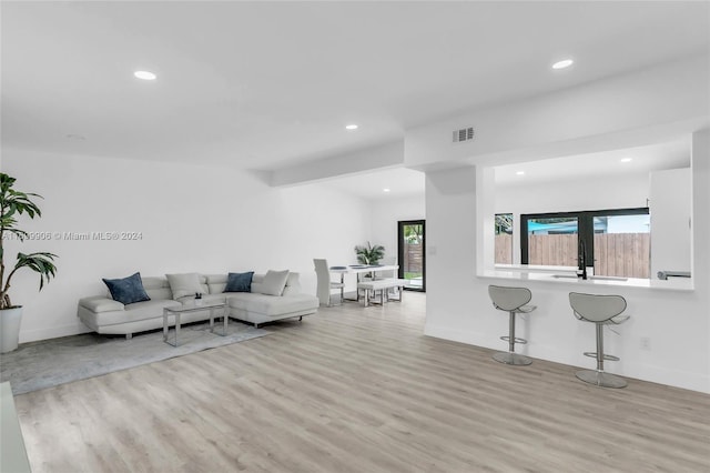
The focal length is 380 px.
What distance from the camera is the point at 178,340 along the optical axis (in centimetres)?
529

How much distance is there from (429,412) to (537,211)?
5.99 m

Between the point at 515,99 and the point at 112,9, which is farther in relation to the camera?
the point at 515,99

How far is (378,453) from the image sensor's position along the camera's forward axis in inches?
97.2

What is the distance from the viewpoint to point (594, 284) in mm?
4070

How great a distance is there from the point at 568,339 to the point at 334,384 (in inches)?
104

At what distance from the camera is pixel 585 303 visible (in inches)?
146

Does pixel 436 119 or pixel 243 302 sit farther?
pixel 243 302

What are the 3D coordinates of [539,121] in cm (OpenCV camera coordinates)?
(192, -119, 390)

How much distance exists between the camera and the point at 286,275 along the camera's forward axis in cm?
683

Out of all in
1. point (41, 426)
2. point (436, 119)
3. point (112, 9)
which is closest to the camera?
point (112, 9)

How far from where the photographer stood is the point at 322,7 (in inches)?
94.0

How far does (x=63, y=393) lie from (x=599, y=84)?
5798 millimetres

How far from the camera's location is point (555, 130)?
3809 mm

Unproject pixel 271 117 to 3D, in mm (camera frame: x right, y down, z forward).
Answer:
(-1007, -1434, 4523)

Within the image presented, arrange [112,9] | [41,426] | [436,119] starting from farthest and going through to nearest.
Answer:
[436,119] > [41,426] > [112,9]

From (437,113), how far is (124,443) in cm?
428

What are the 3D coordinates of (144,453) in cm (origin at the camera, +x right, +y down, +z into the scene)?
(-139, 143, 249)

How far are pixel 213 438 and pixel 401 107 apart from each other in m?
3.61

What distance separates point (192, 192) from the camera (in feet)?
23.7

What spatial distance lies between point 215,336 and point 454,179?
4102 mm

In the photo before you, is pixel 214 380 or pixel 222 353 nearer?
pixel 214 380

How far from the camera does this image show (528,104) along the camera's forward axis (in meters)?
3.99
